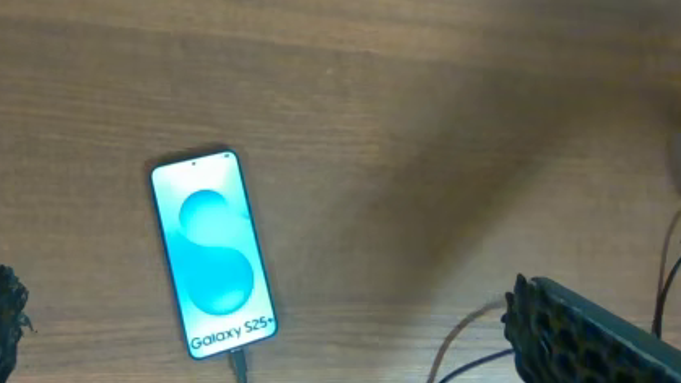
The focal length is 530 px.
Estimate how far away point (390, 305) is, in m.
0.473
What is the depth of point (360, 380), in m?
0.455
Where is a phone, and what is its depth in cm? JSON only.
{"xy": [212, 244], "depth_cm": 43.6}
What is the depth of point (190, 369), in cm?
42.4
